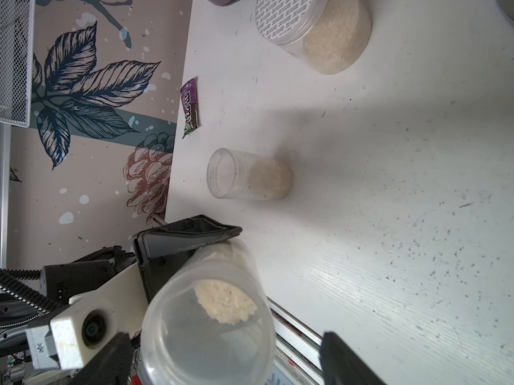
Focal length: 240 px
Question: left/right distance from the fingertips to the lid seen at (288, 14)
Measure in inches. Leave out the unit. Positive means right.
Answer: +2.4

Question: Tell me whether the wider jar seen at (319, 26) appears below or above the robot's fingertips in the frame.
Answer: above

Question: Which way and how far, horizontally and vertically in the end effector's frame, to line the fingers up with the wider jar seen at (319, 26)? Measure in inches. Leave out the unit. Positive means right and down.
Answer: [+3.8, -5.2]

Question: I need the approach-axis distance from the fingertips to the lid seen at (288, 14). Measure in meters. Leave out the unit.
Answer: 0.242

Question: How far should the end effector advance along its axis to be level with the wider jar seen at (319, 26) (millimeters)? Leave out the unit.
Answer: 244

